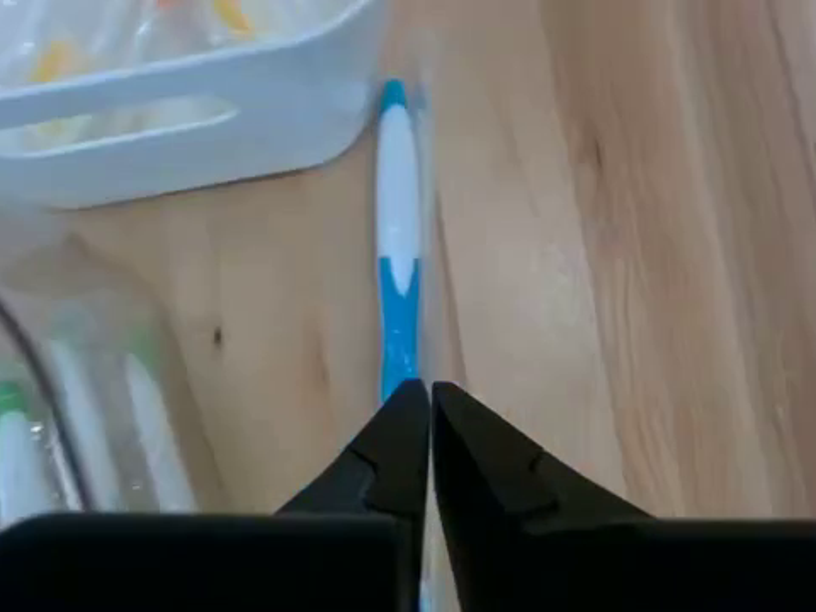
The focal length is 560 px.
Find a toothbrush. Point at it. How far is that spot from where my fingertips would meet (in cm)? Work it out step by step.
Where the fingertips would meet: pixel (433, 403), depth ≈ 10.9 cm
Toothbrush: pixel (398, 158), depth ≈ 17.2 cm
Ahead = object depth - fingertip depth = 17.2 - 10.9 = 6.3 cm
Right of the fingertips ≈ -0.5 cm
Down from the fingertips ≈ -6.5 cm
Total distance = sqrt(ahead^2 + right^2 + down^2) = sqrt(6.3^2 + (-0.5)^2 + (-6.5)^2) = 9.1 cm
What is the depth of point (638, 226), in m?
0.176
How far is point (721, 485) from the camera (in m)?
0.167
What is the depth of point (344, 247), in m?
0.178
